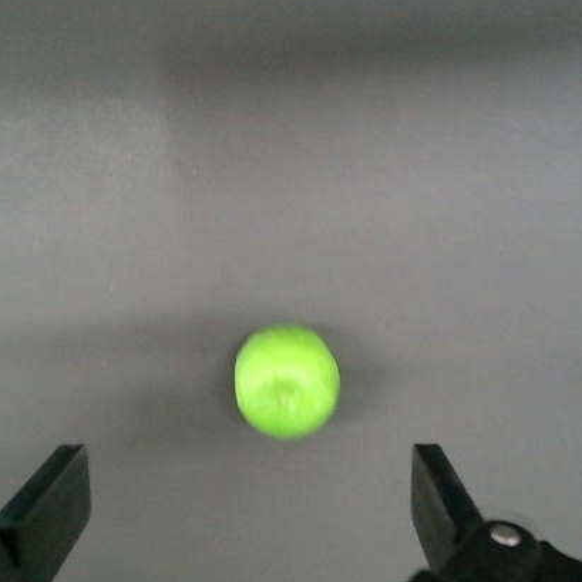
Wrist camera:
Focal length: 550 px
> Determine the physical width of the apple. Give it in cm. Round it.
7 cm
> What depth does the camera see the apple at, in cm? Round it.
36 cm
